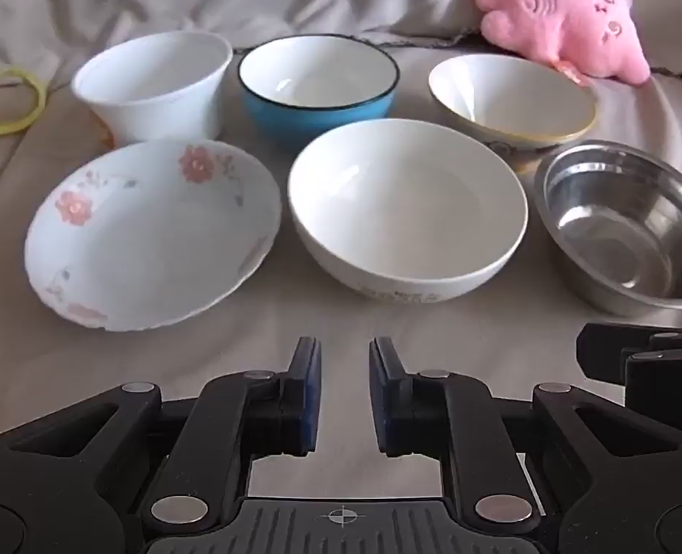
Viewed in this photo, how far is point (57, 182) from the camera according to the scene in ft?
1.482

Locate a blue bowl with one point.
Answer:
(319,89)

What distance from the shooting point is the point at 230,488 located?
0.069 meters

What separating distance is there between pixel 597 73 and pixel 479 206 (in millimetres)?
388

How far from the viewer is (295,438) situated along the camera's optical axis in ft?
0.316

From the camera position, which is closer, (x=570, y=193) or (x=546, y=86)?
(x=570, y=193)

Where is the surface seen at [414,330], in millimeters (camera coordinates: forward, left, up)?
(361, -48, -35)

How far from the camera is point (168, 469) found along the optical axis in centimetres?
7.1

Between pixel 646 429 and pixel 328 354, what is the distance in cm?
27.7

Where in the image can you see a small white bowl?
[152, 89]

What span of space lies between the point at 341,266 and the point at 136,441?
0.245 meters

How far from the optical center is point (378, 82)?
46.2 cm

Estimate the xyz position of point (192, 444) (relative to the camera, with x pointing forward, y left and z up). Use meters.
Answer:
(0.077, 0.022, -0.025)

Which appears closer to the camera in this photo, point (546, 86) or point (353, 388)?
point (353, 388)

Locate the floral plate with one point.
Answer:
[152, 236]

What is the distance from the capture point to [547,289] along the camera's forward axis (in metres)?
0.387

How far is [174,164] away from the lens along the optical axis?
42.2cm

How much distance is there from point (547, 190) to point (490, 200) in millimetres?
45

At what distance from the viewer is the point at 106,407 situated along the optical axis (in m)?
0.085

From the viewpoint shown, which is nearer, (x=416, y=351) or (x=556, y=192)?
(x=416, y=351)
